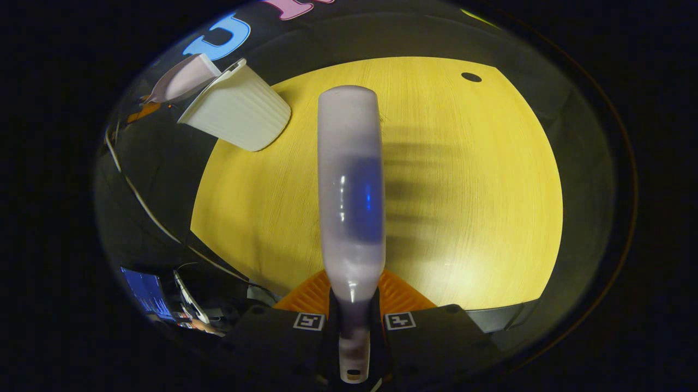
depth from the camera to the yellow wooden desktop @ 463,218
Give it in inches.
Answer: 8.4 inches
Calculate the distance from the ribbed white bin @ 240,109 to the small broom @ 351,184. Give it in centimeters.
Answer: 33.7 centimeters
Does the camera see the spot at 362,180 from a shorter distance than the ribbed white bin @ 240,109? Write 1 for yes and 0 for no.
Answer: 1
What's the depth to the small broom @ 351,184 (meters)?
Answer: 0.093 meters
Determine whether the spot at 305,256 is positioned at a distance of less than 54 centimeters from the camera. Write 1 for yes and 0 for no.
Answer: 1
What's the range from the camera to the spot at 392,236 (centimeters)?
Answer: 24.8 centimeters
